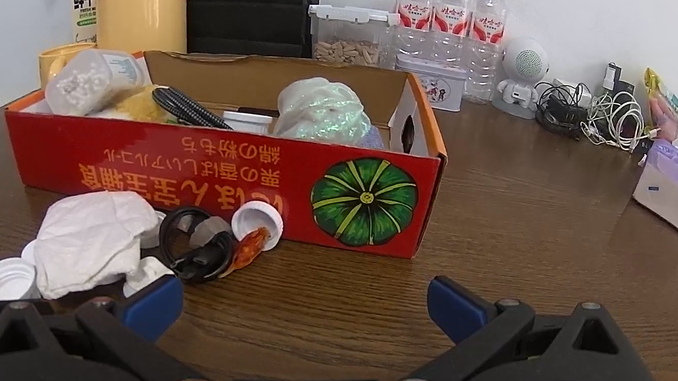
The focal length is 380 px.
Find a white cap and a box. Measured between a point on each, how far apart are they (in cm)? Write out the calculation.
White cap: at (253, 215), depth ≈ 22.3 cm
Box: at (346, 197), depth ≈ 20.9 cm
Difference in the image plane ≈ 5.5 cm
Depth difference = 22.3 - 20.9 = 1.4 cm
Total distance = √(difference in the image plane² + depth difference²) = √(5.5² + 1.4²) = 5.7 cm
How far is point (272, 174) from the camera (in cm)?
21.0
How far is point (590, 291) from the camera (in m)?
0.199
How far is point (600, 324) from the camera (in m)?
0.066
